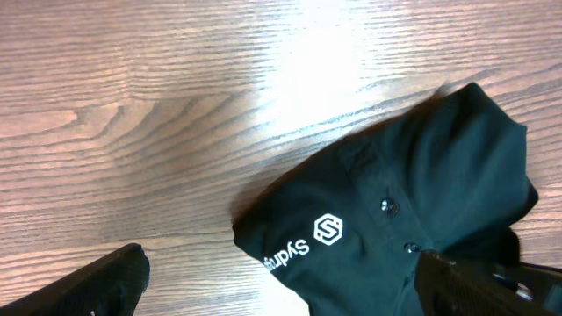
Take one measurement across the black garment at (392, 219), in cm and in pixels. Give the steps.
True size ≈ 23.9 cm
Edges: (281, 281), (525, 147)
Size in pixels = √((525 − 281)² + (281 − 147)²) = 278 px
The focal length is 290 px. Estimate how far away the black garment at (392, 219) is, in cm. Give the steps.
Depth = focal length × true size ÷ size in pixels = 290 × 23.9 ÷ 278 = 24.9 cm
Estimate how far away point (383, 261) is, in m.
0.26
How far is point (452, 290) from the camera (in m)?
0.08
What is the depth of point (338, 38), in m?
0.24
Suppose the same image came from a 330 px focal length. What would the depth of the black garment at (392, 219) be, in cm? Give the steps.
Depth = focal length × true size ÷ size in pixels = 330 × 23.9 ÷ 278 = 28.4 cm
